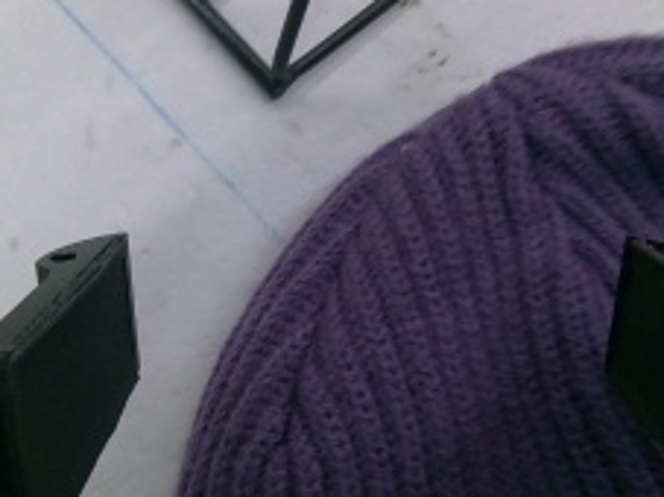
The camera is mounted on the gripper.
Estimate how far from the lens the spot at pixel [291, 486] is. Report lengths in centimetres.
10.0

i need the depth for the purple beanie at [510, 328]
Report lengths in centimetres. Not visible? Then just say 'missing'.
11.1

